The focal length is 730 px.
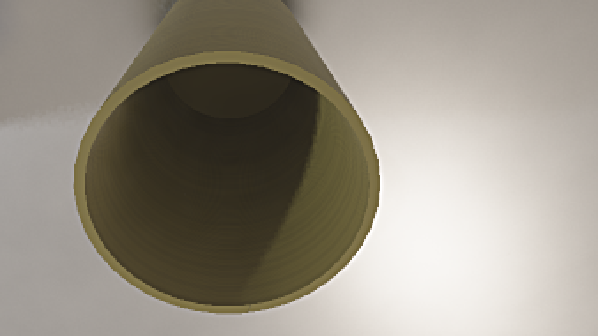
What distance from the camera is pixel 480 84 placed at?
31.3 cm

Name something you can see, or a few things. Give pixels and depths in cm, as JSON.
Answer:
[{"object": "cup", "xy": [227, 160], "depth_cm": 28.3}]

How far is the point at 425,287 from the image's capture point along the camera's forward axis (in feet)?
1.195

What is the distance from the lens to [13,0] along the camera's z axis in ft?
0.917

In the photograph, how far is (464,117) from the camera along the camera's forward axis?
0.320 meters

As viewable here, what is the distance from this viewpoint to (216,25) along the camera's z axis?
8.24 inches

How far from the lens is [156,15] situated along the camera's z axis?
0.943ft

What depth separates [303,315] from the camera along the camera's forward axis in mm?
368

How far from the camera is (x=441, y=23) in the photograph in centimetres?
29.9
